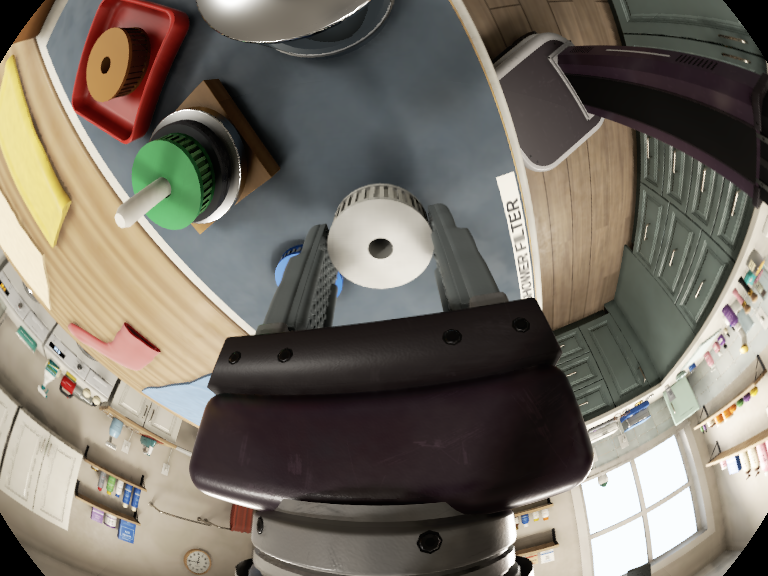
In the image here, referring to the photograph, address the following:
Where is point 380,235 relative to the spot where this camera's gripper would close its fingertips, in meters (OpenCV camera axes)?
(0.000, 0.004, -0.017)

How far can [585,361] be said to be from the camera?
141.3 cm

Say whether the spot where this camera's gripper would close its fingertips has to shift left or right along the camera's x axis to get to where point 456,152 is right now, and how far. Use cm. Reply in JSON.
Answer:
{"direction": "right", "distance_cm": 4.8}

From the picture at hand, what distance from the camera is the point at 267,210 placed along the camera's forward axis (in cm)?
17.8

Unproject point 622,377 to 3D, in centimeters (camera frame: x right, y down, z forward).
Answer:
(154.7, 58.0, 118.2)

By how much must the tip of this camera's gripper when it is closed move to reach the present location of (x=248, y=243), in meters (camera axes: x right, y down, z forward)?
(-0.108, -0.006, 0.046)

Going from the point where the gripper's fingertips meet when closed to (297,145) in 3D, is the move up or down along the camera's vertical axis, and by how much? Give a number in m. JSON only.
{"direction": "up", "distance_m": 0.060}

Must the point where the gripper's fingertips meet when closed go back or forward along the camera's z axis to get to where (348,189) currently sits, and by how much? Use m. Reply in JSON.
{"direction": "forward", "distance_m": 0.019}

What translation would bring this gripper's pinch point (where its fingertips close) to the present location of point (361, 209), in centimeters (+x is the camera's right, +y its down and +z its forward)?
(-0.9, -0.7, -2.7)

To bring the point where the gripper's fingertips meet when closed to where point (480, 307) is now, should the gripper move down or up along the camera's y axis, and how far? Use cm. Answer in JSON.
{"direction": "down", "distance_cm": 3.5}

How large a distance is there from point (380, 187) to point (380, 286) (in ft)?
0.18

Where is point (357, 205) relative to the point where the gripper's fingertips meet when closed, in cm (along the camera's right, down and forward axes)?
(-1.1, -0.8, -2.9)

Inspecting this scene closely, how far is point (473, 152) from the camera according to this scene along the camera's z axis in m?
0.15

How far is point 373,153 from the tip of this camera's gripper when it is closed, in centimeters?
5.4

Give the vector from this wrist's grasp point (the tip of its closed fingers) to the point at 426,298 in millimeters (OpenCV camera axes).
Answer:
(40, 40, 88)

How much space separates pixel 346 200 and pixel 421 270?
2.23 inches

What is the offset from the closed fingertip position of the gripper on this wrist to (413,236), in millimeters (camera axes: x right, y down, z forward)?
(17, 4, -17)

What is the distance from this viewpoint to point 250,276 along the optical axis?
0.22 meters

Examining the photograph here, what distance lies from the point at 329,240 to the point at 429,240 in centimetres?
5.1

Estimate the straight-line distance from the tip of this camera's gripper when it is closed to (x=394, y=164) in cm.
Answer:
5.0
